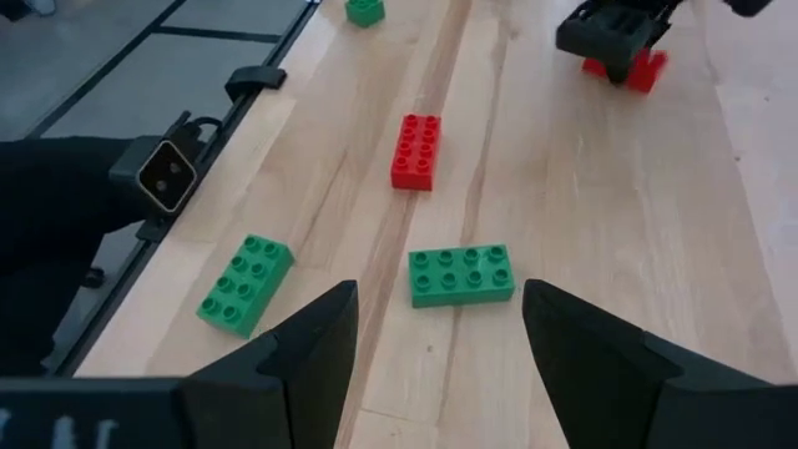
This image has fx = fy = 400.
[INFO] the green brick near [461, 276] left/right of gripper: right
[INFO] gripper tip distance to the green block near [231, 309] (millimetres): 184
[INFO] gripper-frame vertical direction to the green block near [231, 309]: down
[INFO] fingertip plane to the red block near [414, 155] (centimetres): 22
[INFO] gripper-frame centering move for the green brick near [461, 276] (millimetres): right by 28 / down by 60
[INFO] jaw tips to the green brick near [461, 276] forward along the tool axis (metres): 0.13
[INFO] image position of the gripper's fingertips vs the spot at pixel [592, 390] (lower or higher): higher
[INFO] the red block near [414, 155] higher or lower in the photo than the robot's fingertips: higher
